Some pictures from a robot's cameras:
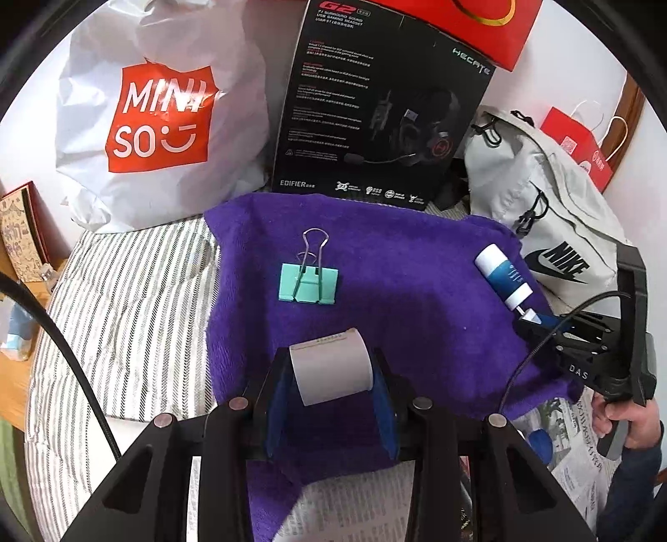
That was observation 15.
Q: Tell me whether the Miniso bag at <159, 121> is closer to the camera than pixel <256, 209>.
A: yes
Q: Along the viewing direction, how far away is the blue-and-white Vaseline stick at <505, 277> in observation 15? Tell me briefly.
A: It's 23.7 cm away.
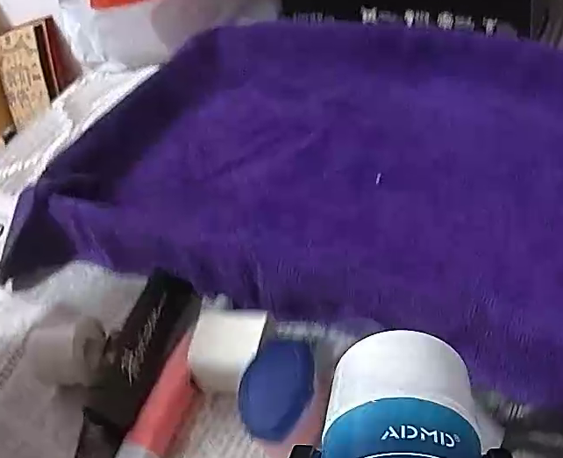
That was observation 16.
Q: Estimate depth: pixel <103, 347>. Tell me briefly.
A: I'd say 23.2 cm.
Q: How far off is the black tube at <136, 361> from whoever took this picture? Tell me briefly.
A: Maybe 21.6 cm.
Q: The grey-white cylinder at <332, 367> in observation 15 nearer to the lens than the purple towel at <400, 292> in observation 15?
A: yes
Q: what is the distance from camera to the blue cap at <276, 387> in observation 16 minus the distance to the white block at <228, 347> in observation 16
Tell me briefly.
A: Roughly -2.8 cm.
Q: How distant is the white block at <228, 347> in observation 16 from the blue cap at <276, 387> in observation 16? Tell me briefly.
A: About 3.4 cm, straight-line.
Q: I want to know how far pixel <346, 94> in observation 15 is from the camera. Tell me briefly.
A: Maybe 19.2 cm.
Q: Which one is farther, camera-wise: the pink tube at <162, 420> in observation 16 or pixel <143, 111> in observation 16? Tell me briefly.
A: Pixel <143, 111> in observation 16, I'd say.
